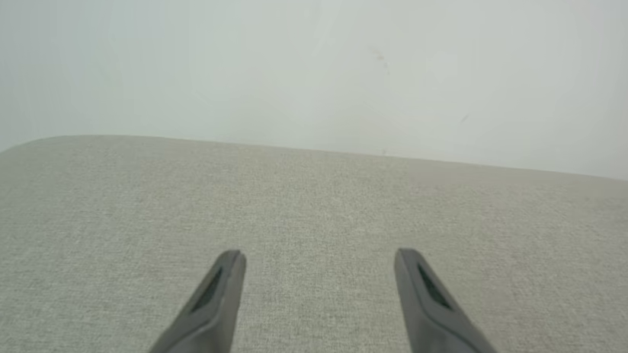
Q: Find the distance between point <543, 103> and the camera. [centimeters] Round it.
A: 61
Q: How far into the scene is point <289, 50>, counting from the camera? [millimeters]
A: 559
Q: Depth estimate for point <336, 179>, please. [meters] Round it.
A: 0.34
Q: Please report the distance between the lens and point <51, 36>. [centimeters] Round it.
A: 55
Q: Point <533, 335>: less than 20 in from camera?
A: Yes.
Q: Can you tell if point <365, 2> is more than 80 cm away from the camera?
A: No.
